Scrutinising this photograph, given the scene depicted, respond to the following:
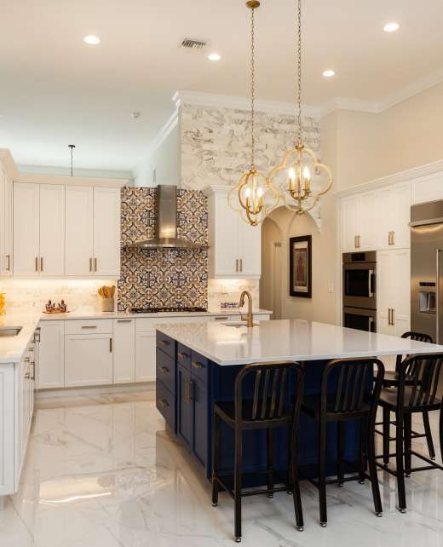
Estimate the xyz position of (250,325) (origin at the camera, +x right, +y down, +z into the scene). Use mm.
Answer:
(242, 424, 4238)

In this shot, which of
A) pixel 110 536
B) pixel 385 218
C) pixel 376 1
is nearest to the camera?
pixel 110 536

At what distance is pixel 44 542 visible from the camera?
2637 mm

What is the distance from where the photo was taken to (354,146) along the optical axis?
22.7 ft

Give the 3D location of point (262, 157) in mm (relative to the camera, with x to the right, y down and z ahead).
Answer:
(556, -1564, 6926)

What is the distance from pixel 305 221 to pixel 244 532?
542 centimetres

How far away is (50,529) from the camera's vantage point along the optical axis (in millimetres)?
2766

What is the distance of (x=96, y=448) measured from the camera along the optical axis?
402cm

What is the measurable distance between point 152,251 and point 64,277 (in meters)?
1.12

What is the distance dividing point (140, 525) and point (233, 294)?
13.8 feet

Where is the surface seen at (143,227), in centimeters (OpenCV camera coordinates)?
(-97, -57, 644)

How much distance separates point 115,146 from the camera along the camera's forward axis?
30.5ft

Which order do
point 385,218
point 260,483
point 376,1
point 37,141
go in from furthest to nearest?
point 37,141 → point 385,218 → point 376,1 → point 260,483

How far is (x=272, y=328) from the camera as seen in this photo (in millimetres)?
4180

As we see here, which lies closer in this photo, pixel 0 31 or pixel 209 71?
pixel 0 31

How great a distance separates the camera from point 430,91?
19.7 feet

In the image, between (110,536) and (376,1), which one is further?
(376,1)

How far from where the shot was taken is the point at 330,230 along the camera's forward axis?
22.8ft

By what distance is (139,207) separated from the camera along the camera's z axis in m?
6.44

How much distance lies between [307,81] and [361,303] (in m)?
2.73

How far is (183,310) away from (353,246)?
2.27 m

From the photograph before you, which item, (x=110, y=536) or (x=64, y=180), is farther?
(x=64, y=180)

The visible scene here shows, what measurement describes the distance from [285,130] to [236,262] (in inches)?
79.8
